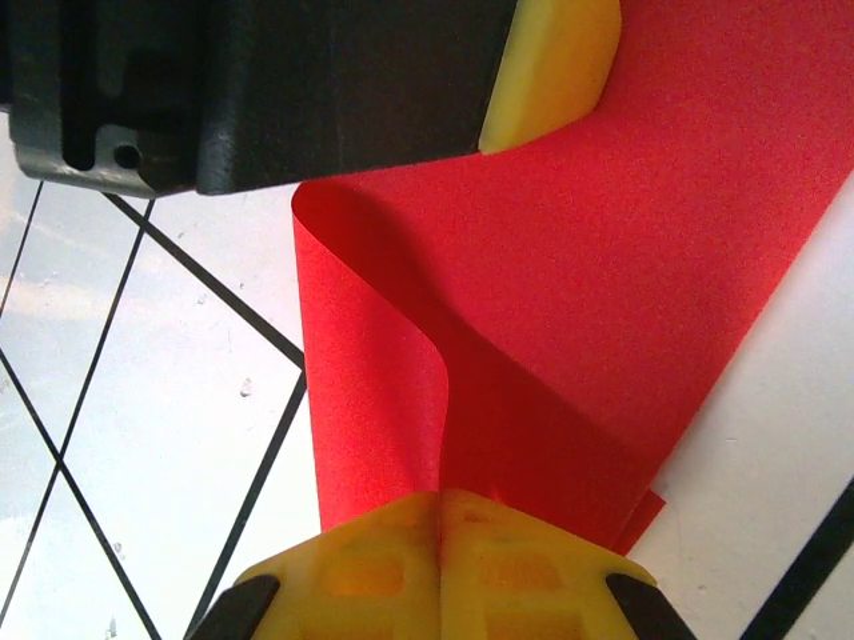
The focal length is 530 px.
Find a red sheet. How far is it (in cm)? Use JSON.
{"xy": [526, 314], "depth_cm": 9.7}
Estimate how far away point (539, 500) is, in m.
0.09
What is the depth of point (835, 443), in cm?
7.1
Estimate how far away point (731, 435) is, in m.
0.08
